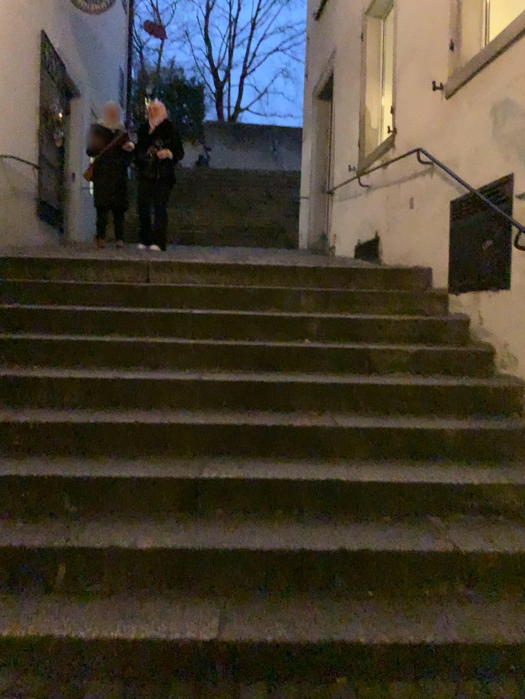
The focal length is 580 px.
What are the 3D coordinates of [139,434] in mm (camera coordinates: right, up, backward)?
(-571, -433, -2732)

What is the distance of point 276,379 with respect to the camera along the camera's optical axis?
315 cm

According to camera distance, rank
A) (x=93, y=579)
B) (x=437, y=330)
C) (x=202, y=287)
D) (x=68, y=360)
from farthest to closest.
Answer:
(x=202, y=287) > (x=437, y=330) > (x=68, y=360) > (x=93, y=579)

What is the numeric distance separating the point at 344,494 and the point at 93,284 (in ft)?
7.69

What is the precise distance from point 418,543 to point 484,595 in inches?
10.8

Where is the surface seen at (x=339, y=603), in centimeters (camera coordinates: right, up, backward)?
(27, -90, -201)

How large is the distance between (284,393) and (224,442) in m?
0.50

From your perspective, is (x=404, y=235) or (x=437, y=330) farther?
(x=404, y=235)

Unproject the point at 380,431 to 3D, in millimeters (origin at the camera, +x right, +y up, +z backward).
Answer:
(569, -430, -2797)

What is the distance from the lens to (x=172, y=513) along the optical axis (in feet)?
7.62

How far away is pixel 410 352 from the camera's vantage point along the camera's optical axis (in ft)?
11.3

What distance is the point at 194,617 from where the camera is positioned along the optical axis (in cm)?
193

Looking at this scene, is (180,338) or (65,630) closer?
(65,630)

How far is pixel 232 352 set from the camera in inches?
132

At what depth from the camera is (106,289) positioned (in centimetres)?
389

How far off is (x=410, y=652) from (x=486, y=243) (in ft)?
7.60

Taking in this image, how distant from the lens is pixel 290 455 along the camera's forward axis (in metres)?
2.62

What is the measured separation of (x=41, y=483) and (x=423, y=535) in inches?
62.3

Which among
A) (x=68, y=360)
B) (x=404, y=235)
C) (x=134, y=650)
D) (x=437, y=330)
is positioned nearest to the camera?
(x=134, y=650)

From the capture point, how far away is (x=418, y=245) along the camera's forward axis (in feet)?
14.5

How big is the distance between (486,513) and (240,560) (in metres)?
1.02

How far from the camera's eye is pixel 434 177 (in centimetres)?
412
